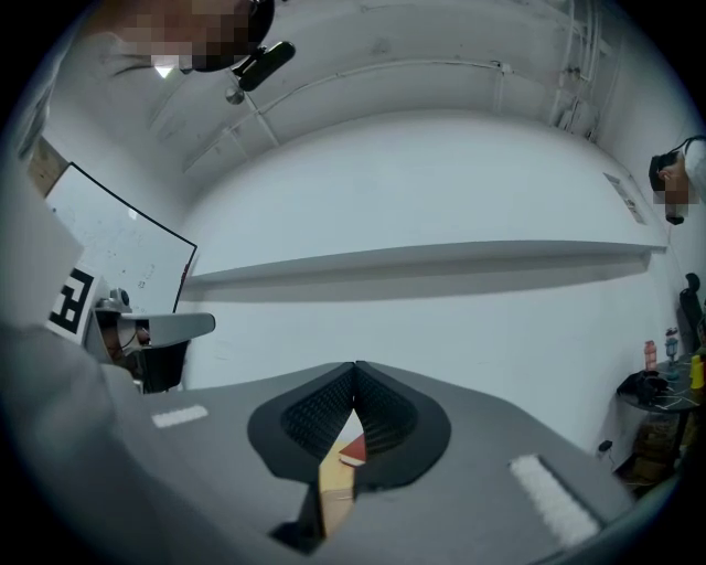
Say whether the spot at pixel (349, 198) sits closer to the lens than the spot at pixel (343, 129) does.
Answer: yes
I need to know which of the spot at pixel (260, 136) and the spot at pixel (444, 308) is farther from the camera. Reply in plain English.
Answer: Of the spot at pixel (260, 136) and the spot at pixel (444, 308), the one farther from the camera is the spot at pixel (260, 136).
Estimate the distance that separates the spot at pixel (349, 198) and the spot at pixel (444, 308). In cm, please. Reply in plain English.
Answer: The straight-line distance between the spot at pixel (349, 198) and the spot at pixel (444, 308) is 66.2 cm.
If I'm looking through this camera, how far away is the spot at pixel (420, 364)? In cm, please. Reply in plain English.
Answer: The spot at pixel (420, 364) is at a depth of 55.7 cm.
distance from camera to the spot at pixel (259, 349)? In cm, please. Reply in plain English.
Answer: From the viewpoint of this photo, the spot at pixel (259, 349) is 74.9 cm away.
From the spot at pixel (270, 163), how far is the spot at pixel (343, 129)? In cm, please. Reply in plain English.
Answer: The spot at pixel (343, 129) lies at a distance from the spot at pixel (270, 163) of about 74.3 cm.
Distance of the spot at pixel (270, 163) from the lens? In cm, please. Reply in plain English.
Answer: The z-distance from the camera to the spot at pixel (270, 163) is 128.3 cm.
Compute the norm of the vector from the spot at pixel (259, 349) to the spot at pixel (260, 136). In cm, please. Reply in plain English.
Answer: The spot at pixel (259, 349) and the spot at pixel (260, 136) sit about 212.5 cm from each other.
